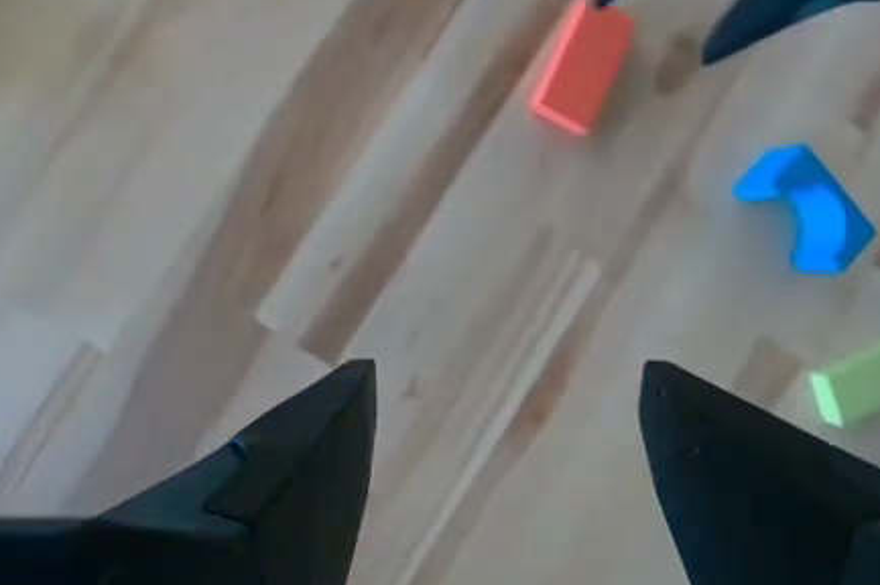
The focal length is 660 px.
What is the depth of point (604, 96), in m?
0.315
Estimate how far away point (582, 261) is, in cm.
32.6
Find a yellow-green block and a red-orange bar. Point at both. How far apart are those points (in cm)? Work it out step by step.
Yellow-green block: at (876, 376), depth ~ 34.8 cm
Red-orange bar: at (584, 70), depth ~ 31.2 cm
Difference across the image ~ 22.3 cm
Depth difference = 34.8 - 31.2 = 3.6 cm
Straight-line distance = sqrt(difference across the image**2 + depth difference**2) = sqrt(22.3**2 + 3.6**2) = 22.6 cm
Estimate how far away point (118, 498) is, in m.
0.288
